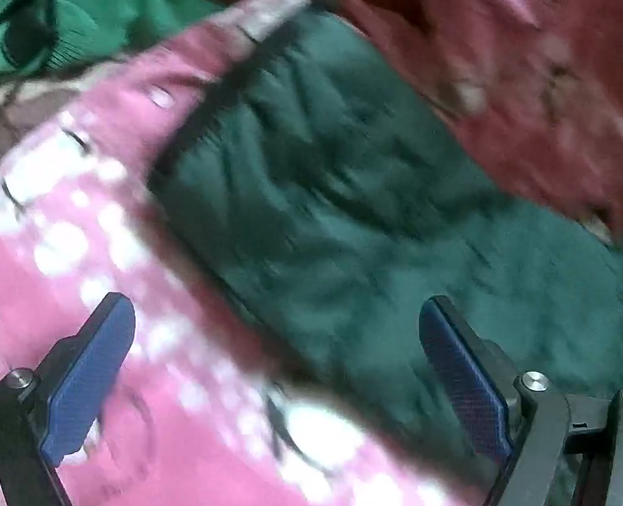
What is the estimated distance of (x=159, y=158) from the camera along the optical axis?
5.15 inches

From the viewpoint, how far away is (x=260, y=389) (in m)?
0.166

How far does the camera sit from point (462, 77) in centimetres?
17.9

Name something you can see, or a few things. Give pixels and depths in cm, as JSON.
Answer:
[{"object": "blanket", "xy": [168, 420], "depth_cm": 15.5}, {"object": "bright green garment", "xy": [29, 33], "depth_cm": 14.1}]

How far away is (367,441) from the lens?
0.154 metres

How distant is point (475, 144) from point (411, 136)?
7.2 centimetres

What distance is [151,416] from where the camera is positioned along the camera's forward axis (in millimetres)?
152

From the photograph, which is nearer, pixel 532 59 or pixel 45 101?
pixel 45 101

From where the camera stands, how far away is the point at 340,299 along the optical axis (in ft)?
0.539

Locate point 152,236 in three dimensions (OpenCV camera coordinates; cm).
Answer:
(-6.5, -0.6, 15.1)

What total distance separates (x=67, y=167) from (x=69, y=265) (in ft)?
0.135

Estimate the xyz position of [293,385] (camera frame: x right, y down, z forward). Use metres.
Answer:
(-0.007, 0.059, 0.168)

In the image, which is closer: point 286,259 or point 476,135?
point 286,259

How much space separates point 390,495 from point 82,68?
0.250 m

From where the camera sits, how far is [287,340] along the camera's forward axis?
6.28 inches

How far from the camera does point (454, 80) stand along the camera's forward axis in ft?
0.593

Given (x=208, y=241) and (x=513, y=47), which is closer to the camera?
(x=208, y=241)

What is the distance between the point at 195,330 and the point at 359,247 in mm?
80
